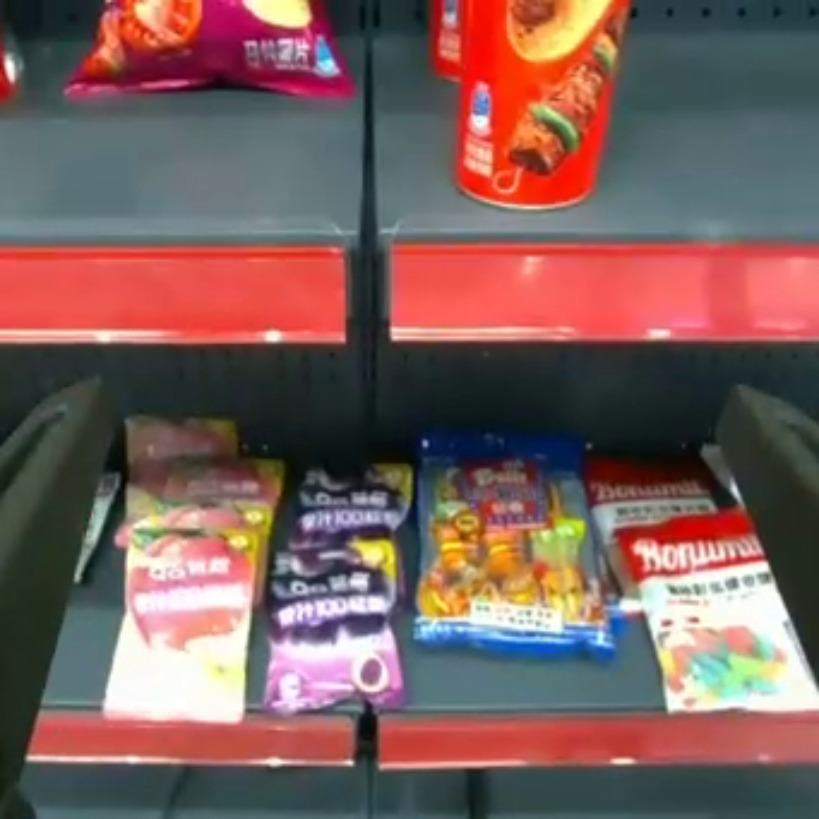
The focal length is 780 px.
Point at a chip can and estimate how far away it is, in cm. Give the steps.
Position in the image: (541, 44)
Endpoints: (462, 97), (608, 106)
Span in pixels = √((608 − 462)² + (106 − 97)²) = 146 px
Physical span ≈ 6.1 cm
Distance = focal length × physical span / span in pixels = 780 × 6.1 / 146 = 32.6 cm
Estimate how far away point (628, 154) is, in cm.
38.0
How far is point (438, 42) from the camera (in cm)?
46.8
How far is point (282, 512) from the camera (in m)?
0.74
